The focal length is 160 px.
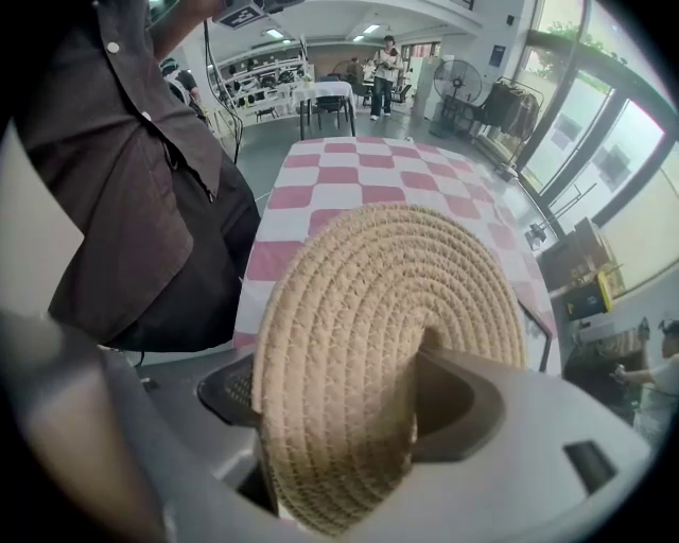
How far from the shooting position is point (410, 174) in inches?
12.31

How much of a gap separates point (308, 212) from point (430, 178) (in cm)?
28.3

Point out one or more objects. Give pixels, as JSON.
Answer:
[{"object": "round straw-coloured woven lid", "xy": [370, 308]}]

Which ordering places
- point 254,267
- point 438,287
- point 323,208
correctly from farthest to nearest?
1. point 323,208
2. point 254,267
3. point 438,287

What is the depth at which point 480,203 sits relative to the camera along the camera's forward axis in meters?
0.288

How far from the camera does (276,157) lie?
1838 mm

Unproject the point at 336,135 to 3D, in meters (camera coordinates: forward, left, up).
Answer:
(2.153, 0.132, 2.142)

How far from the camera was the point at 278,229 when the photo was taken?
24.2 cm

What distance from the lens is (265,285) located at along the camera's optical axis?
202 mm

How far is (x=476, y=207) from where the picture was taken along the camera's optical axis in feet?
0.919

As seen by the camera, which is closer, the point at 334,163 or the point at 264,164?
the point at 334,163

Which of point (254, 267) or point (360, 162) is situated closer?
point (254, 267)

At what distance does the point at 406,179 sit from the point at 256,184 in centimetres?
187.3

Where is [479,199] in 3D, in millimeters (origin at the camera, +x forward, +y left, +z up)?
(294, -314, 159)

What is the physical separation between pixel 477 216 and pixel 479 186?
0.473ft

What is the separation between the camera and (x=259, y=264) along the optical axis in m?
0.215

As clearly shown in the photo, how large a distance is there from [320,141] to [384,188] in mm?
261

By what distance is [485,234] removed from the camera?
9.73 inches
